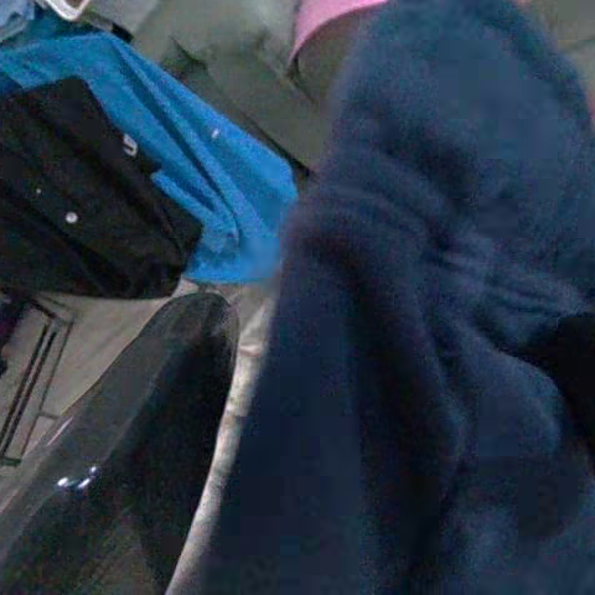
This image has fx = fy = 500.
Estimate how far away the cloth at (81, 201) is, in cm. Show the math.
Actual size: about 32.4 cm
Endpoints: (81, 82), (81, 293)
Size in pixels = 293 - 82 = 211 px
Distance = focal length * actual size / size in pixels = 500 * 32.4 / 211 = 76.8 cm
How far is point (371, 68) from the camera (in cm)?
7.6
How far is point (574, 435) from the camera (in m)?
0.089
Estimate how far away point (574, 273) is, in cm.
10.6
